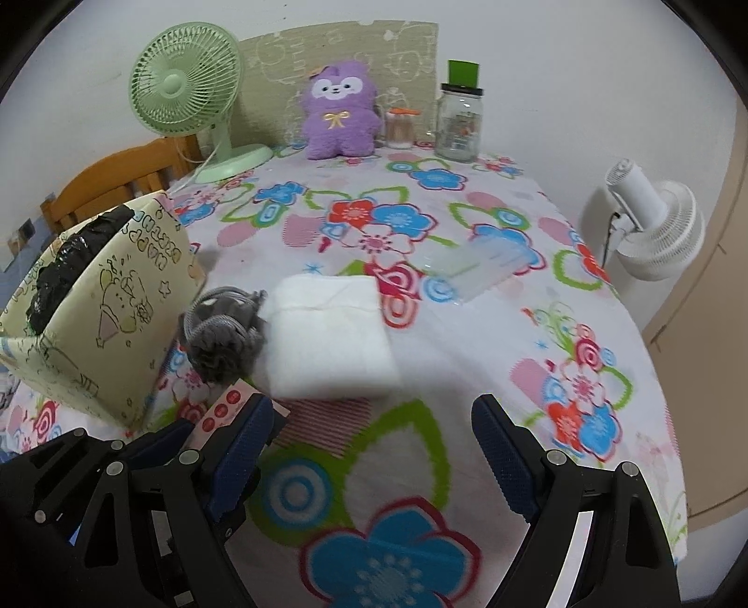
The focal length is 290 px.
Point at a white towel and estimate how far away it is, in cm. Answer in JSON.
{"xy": [328, 345], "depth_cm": 15.7}
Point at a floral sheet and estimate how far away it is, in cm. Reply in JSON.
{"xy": [377, 503], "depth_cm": 12.1}
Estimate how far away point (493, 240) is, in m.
0.262
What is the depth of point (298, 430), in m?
0.148
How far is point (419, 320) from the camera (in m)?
0.196
